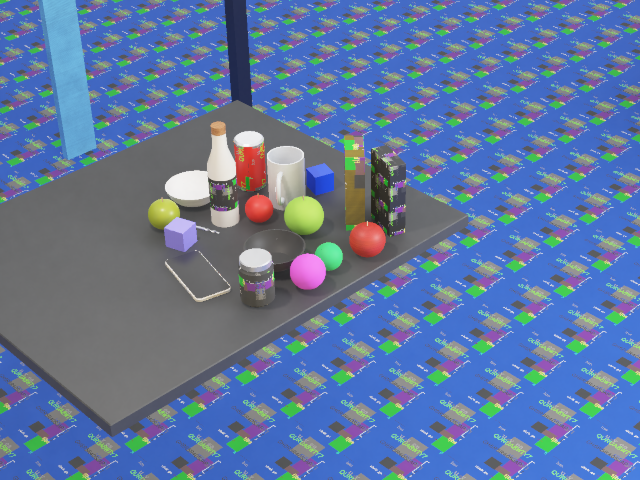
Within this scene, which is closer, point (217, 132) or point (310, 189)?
point (217, 132)

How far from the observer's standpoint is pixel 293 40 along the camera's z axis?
534.9cm

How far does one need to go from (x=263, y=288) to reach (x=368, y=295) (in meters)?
1.462

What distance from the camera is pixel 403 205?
8.387 feet

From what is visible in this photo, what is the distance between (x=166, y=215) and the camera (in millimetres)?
2591

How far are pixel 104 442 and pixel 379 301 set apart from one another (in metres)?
0.965

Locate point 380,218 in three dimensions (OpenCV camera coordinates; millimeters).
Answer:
(128, -45, 2605)

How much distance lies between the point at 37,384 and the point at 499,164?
1.853 metres

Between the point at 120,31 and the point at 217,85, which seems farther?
the point at 120,31

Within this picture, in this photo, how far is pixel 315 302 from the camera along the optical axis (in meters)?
2.403

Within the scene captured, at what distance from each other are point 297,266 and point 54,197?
0.665 meters

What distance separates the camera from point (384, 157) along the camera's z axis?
2.524 m

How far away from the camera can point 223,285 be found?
8.015 ft

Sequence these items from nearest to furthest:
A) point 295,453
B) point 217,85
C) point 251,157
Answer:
point 251,157 → point 295,453 → point 217,85

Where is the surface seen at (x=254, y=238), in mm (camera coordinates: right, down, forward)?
(-134, -3, 2530)

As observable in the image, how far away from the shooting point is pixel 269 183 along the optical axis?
2.669 m

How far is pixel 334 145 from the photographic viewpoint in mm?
4580

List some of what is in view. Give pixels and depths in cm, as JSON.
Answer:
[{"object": "box", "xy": [388, 190], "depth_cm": 252.7}]
